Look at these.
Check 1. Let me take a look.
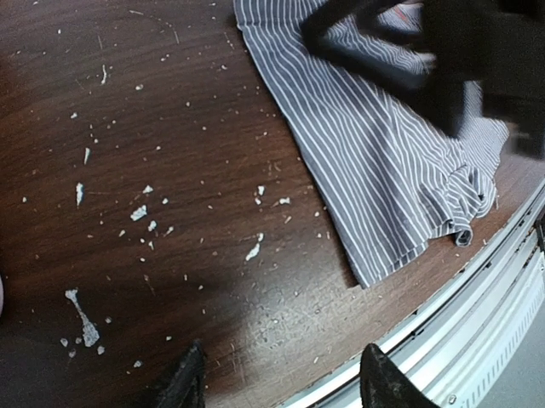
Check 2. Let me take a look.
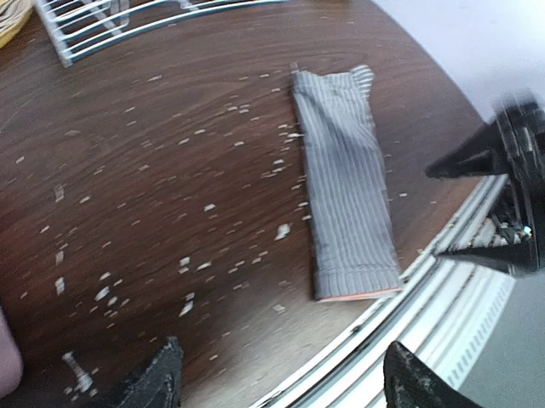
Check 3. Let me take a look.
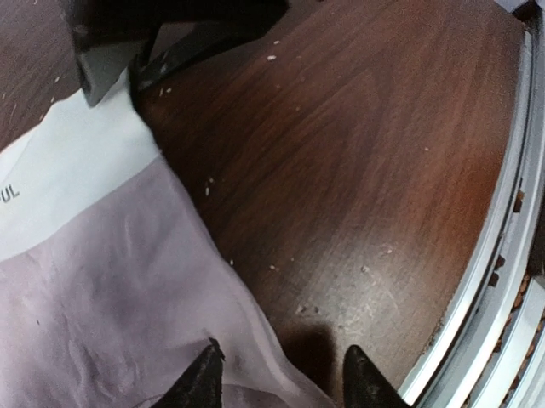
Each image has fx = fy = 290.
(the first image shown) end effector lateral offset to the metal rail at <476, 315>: Right by 0.193 m.
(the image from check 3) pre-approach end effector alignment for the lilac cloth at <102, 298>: Left by 0.079 m and up by 0.008 m.
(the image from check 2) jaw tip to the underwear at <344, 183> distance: 0.221 m.
